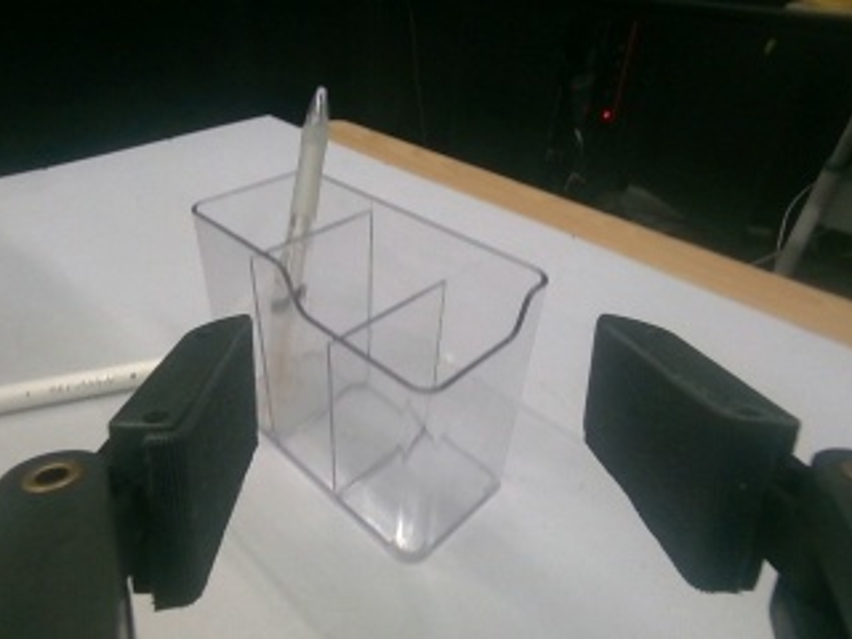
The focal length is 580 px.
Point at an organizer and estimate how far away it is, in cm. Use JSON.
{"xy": [398, 387], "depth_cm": 17.0}
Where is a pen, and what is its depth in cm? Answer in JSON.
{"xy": [304, 171], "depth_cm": 24.8}
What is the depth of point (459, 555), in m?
0.218
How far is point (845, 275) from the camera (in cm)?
166.4
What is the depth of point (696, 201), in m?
1.700
